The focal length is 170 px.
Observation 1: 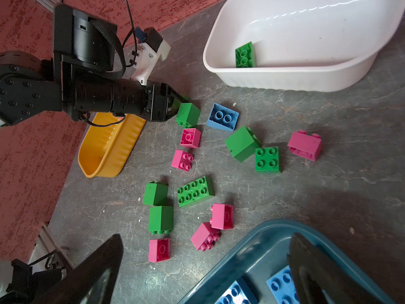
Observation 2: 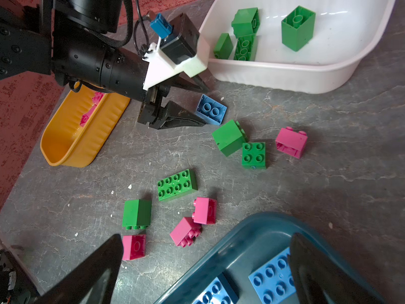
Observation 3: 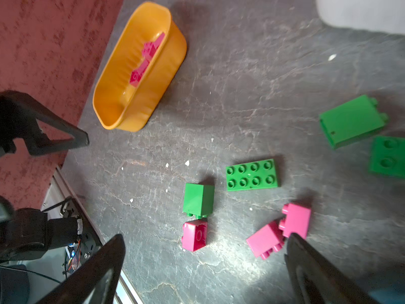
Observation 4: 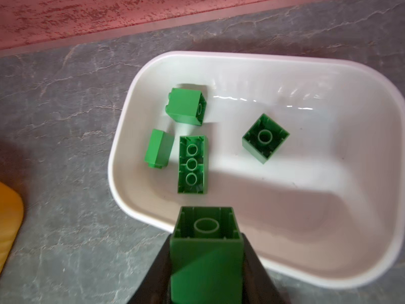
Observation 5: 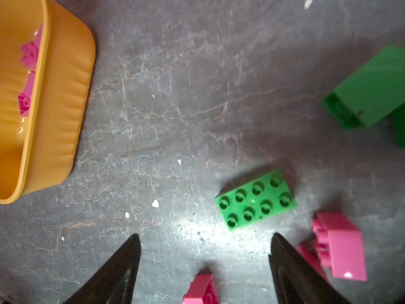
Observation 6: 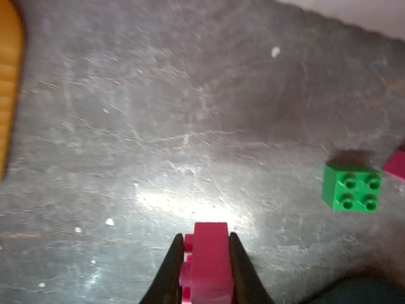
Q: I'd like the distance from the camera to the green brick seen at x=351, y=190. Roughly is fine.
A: approximately 14 cm
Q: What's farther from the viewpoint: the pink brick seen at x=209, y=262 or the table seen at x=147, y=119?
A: the table
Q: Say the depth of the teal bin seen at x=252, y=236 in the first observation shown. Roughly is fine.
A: approximately 18 cm
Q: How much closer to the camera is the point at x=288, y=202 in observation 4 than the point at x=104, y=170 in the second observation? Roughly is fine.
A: 21 cm
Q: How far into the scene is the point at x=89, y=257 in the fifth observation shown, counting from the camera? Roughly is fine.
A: approximately 26 cm
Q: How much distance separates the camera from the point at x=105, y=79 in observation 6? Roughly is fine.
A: approximately 17 cm
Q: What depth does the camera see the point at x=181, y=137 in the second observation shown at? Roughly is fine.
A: approximately 32 cm
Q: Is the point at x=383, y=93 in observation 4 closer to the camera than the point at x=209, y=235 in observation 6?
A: nope
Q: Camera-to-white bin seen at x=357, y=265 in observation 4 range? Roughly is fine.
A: approximately 12 cm
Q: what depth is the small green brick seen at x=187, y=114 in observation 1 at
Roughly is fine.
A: approximately 34 cm
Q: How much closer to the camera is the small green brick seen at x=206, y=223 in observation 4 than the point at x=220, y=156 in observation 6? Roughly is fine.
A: 7 cm
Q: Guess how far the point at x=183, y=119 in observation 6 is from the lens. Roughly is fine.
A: approximately 17 cm
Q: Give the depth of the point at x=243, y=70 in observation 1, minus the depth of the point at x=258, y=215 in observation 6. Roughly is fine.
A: 7 cm
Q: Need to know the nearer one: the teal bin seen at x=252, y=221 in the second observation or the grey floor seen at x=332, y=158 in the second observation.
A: the teal bin
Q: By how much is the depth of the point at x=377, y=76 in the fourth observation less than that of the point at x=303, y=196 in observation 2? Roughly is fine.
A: 8 cm
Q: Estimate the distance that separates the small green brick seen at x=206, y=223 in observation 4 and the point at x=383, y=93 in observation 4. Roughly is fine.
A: approximately 16 cm
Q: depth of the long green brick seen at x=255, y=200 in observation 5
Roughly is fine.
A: approximately 15 cm
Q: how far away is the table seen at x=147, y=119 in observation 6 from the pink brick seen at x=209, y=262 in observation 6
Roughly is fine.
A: approximately 14 cm
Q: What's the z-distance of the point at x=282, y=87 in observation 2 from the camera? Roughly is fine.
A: approximately 25 cm
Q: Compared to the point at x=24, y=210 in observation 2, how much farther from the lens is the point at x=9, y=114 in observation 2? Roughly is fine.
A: approximately 8 cm
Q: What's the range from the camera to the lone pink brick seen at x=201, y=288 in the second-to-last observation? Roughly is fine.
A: approximately 17 cm
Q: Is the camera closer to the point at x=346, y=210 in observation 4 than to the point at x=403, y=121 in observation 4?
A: nope
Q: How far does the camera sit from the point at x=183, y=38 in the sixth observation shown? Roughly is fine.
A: approximately 15 cm
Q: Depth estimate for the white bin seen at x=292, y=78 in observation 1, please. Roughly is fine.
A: approximately 22 cm
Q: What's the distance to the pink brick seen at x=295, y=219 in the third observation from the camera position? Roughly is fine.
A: approximately 17 cm
